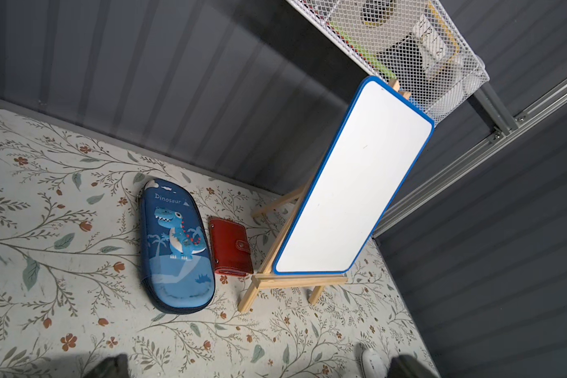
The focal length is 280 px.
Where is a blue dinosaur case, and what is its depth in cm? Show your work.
Location: (176, 269)
Edges: (160, 179), (184, 313)
Span in pixels = sqrt((184 - 160)^2 + (313 - 179)^2) = 136 px
Real span: about 21.5 cm
Distance from the camera = focal length * real span / span in pixels = 280 * 21.5 / 136 = 44.3 cm
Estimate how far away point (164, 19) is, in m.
0.415
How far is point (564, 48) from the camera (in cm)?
62.6
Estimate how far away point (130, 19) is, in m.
0.407
